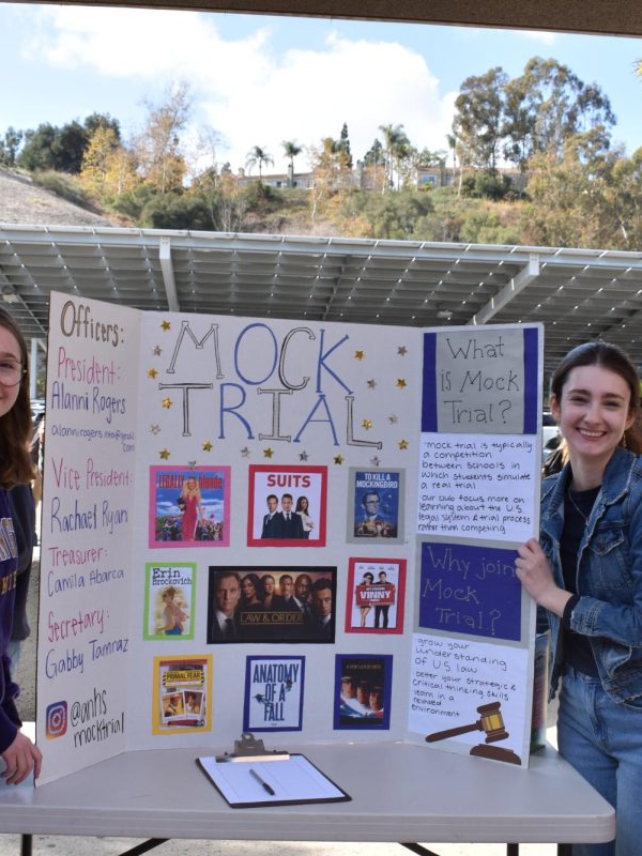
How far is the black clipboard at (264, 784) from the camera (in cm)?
203.9
